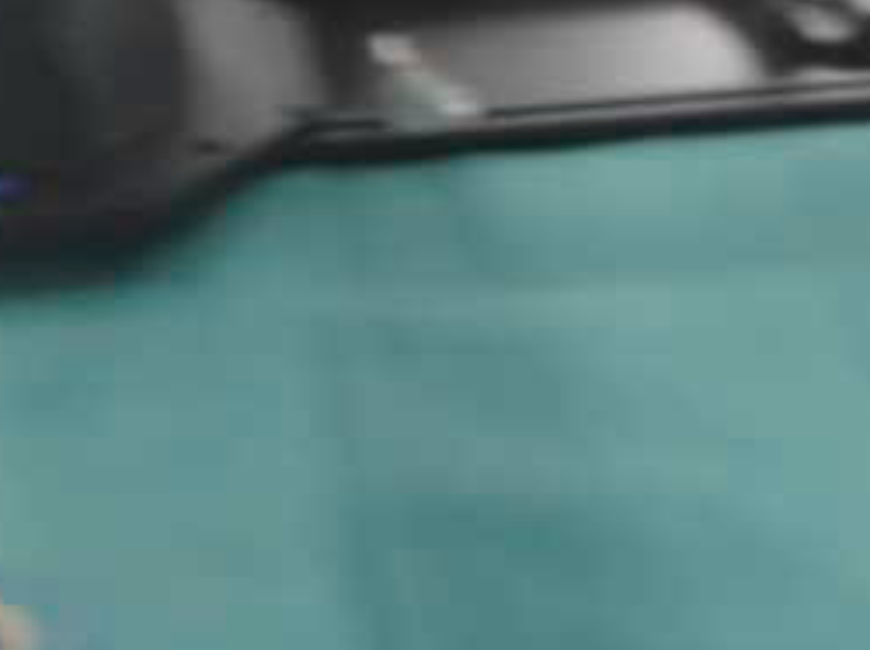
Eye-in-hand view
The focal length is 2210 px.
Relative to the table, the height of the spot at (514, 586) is 0 cm.
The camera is 38 cm above the table.
